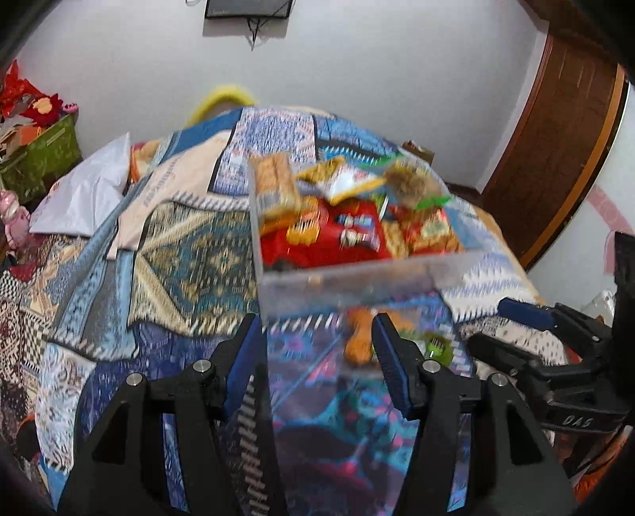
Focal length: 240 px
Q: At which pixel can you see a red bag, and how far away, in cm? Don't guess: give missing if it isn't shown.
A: (333, 234), 20.6 centimetres
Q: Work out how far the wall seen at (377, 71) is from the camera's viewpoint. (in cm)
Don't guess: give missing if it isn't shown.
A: 103.6 centimetres
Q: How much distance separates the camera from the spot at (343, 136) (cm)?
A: 46.7 centimetres
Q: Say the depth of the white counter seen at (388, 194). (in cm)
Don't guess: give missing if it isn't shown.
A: missing
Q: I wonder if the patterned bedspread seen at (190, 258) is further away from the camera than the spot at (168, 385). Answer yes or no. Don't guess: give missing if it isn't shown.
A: Yes
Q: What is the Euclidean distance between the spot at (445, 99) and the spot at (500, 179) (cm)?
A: 91.1 centimetres
